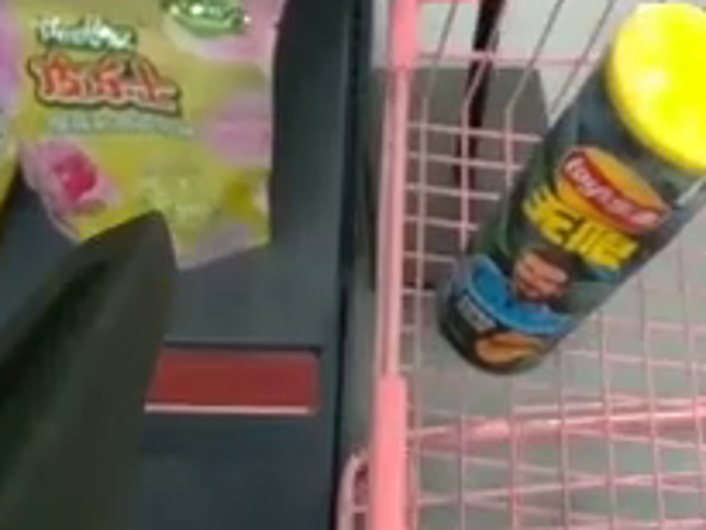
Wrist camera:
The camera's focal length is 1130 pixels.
Is the spot at pixel 325,304 in excess of 10 inches from the lens?
yes
I want to know how far the spot at pixel 687,118 is from the camera. I need it in inches. Just the number.
15.4
In this image, is the spot at pixel 284,517 over 19 inches away from the camera?
yes
The spot at pixel 222,239 further away than the spot at pixel 211,521?
no
Give me the range from the camera to the spot at pixel 270,332. I need it in inches. Just the number.
26.8
